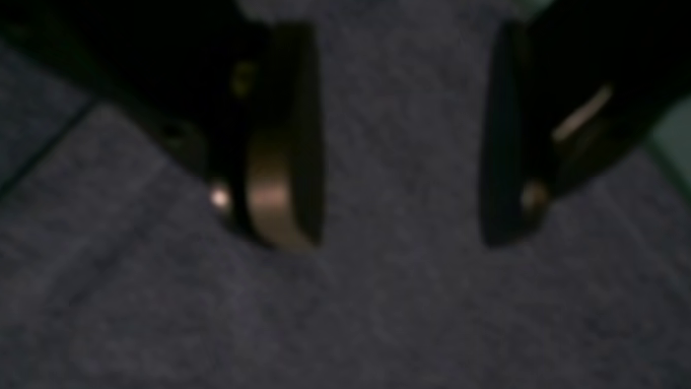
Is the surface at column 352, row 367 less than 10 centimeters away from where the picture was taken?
no
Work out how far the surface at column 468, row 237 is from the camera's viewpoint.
Roughly 18.6 centimeters from the viewpoint.
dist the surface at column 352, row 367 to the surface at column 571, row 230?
Roughly 9.3 centimeters.
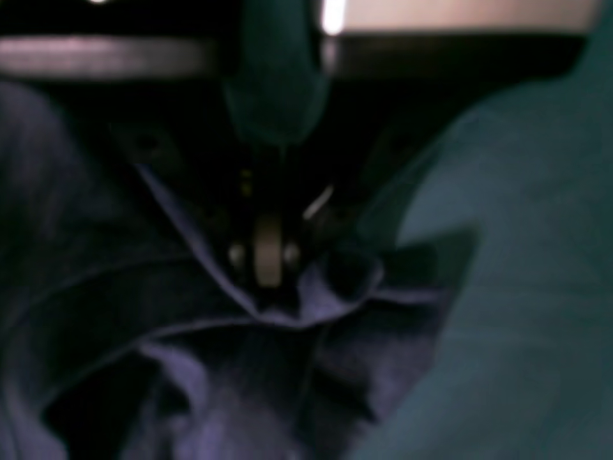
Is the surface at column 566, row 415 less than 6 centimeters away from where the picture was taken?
no
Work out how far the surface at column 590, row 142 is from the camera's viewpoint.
Roughly 13.9 centimeters from the viewpoint.
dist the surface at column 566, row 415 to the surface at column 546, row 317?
Roughly 4.0 centimeters.
